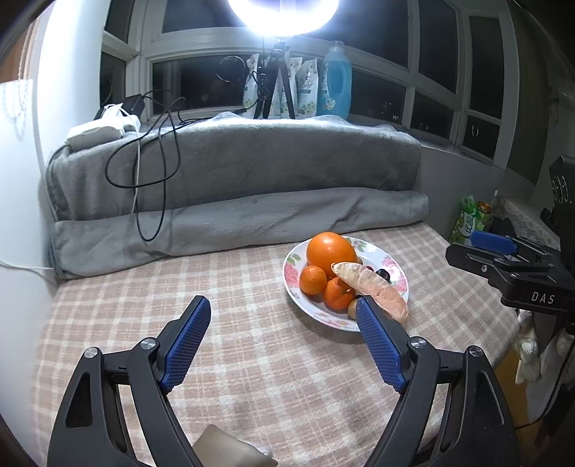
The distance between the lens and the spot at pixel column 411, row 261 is 36.7cm.
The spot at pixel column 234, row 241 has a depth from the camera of 36.3cm.
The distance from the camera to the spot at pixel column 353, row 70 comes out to 95.5cm.
